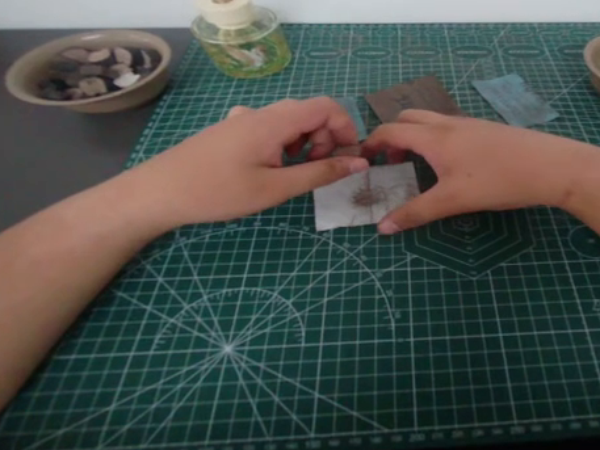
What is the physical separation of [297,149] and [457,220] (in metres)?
0.127

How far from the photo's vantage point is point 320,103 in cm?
23.8

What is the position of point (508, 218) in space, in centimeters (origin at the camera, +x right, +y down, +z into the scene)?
(13.7, -0.2, 25.8)

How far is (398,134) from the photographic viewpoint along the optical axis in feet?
0.822

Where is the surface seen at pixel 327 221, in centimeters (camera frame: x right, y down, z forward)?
(1.9, -0.3, 29.0)

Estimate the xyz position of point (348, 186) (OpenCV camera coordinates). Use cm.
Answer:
(3.4, -3.6, 30.0)

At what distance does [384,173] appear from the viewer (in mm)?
297

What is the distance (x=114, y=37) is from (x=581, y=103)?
0.402 metres

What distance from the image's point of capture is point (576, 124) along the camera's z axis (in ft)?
0.907

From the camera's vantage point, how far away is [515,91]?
0.304 meters

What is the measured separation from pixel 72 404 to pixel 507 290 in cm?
23.8

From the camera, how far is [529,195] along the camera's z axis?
197 millimetres

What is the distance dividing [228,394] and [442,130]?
21.7 cm

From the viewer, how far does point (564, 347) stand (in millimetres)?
224

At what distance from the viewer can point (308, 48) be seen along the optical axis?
380 millimetres

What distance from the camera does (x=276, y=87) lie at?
36.3 cm

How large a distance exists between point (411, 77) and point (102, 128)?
0.272m
